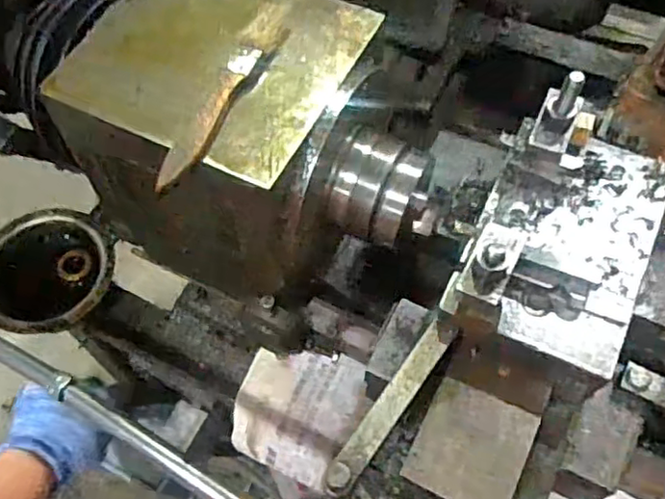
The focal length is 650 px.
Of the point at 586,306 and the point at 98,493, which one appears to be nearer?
the point at 586,306

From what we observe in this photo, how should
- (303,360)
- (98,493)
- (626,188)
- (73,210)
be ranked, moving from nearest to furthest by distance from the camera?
(626,188) → (303,360) → (73,210) → (98,493)

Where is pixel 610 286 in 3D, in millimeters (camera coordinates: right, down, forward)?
(183, 24, 435)

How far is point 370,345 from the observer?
0.49 m

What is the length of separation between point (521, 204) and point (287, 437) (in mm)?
299

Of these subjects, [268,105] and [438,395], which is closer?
[268,105]

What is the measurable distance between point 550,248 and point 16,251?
0.50 metres

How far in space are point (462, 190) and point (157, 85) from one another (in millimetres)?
258

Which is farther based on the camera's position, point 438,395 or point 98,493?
point 98,493

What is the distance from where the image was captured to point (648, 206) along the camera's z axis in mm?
465

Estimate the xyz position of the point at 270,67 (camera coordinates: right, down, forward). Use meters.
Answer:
(-0.039, -0.113, 0.401)

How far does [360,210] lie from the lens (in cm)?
42.3

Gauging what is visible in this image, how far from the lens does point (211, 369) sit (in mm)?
623

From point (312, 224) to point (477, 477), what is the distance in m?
0.20

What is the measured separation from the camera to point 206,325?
2.080 feet

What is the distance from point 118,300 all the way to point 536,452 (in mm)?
411

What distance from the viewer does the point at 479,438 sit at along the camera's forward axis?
1.401ft

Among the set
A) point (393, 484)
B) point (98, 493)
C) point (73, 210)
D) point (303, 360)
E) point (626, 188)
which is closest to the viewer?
point (393, 484)

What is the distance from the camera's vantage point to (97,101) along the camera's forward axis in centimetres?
39.2

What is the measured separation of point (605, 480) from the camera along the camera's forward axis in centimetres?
43.2

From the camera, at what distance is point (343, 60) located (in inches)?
16.07

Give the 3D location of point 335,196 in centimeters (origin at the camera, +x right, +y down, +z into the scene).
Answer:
(0.2, -3.5, 42.5)

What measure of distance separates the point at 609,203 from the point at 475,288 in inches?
5.63
